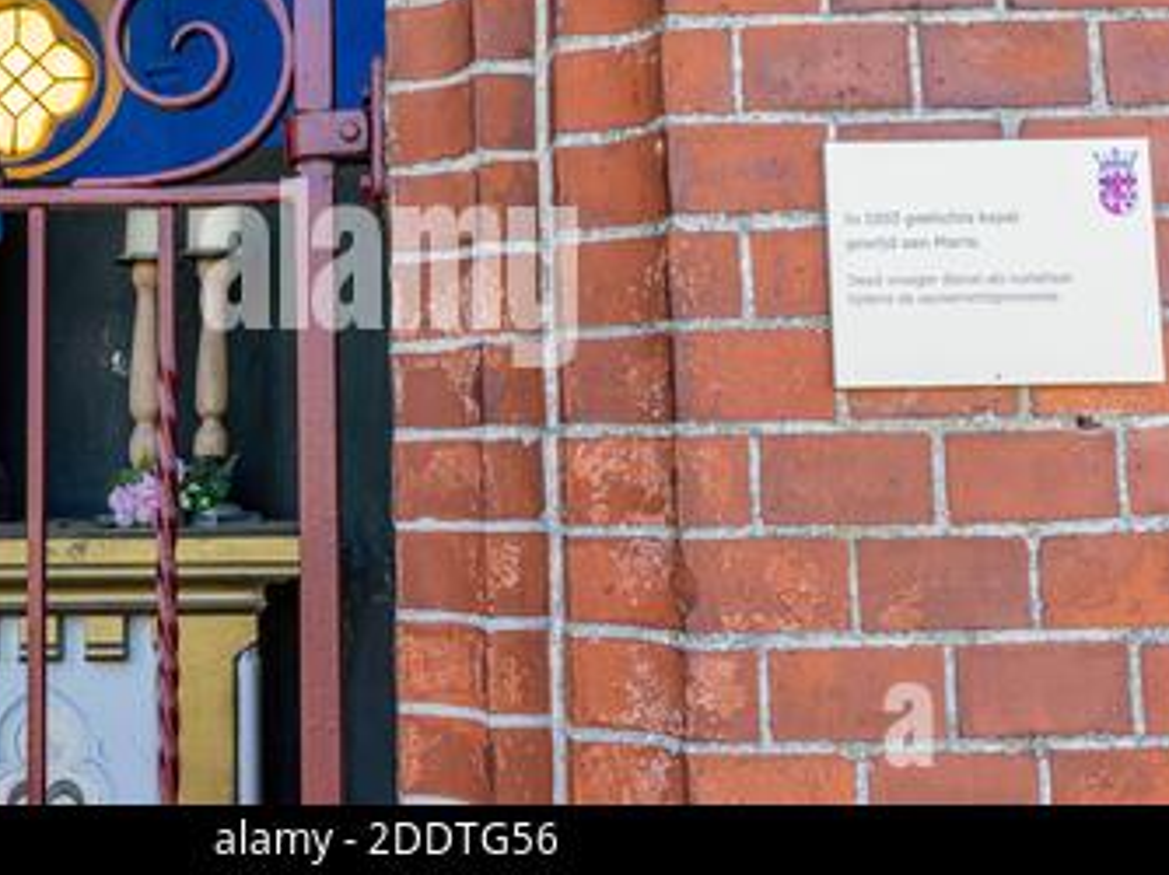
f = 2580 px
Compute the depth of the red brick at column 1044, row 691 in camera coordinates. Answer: 143.4cm
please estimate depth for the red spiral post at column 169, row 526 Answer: 156.9cm
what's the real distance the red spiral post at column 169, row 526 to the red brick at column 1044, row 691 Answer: 52.2cm
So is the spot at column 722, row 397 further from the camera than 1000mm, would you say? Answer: Yes
